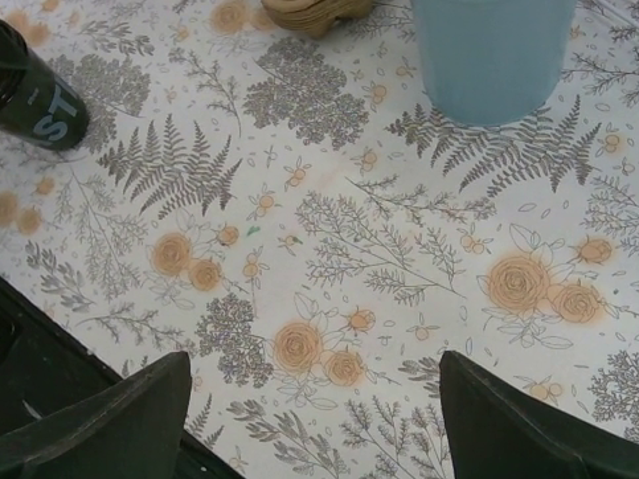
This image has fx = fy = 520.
gripper approach distance the black-lidded coffee cup at pixel (31, 105):
13.1 inches
TCP lateral offset to the black-lidded coffee cup at pixel (31, 105):
9.8 inches left
